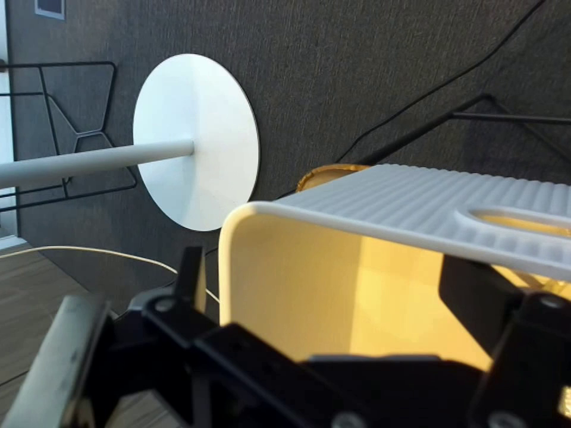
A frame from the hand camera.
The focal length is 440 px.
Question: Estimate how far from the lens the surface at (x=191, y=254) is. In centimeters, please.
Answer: Looks like 14.8 cm.

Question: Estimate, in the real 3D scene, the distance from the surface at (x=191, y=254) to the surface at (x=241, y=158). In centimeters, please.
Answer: Looks like 116.5 cm.

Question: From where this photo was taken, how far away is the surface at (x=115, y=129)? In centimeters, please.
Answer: I'd say 165.1 cm.

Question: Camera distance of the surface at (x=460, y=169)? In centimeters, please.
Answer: About 96.5 cm from the camera.

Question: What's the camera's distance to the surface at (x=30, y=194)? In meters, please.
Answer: Approximately 2.046 m.

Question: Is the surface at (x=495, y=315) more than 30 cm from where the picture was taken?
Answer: No

